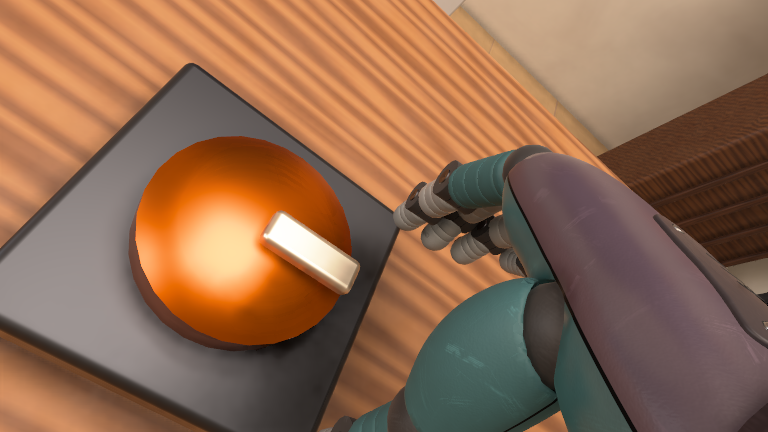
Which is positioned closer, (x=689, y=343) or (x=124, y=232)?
(x=689, y=343)

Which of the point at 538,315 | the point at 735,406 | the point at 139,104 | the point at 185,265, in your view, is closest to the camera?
the point at 735,406

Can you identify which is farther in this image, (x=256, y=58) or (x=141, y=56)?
(x=256, y=58)

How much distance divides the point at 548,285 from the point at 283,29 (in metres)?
0.268

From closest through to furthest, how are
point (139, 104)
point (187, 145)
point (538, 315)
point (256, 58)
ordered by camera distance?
point (538, 315) → point (187, 145) → point (139, 104) → point (256, 58)

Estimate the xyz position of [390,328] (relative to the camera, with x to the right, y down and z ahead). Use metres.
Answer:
(0.004, 0.065, 0.275)

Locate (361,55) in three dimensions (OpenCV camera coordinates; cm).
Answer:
(-1.6, -11.6, 34.0)

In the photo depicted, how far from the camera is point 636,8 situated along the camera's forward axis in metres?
1.696

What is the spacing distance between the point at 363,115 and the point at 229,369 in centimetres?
19.1

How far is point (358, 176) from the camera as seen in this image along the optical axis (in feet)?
0.985

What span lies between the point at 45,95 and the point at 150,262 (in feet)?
0.366

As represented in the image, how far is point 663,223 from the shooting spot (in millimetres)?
100

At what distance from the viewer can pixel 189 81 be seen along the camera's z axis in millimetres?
224

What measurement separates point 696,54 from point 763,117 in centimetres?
63.7

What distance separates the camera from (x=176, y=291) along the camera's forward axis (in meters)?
0.168

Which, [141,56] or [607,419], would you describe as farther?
[141,56]

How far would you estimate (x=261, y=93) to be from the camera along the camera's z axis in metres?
0.281

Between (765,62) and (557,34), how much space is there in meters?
0.721

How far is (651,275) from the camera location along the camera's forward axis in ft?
0.273

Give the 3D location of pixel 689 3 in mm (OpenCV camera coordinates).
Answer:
(1053, -732, 1627)

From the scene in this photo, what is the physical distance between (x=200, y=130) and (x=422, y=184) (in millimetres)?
106

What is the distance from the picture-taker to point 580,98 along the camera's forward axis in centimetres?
204.3

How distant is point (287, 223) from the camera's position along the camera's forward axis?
0.186 meters
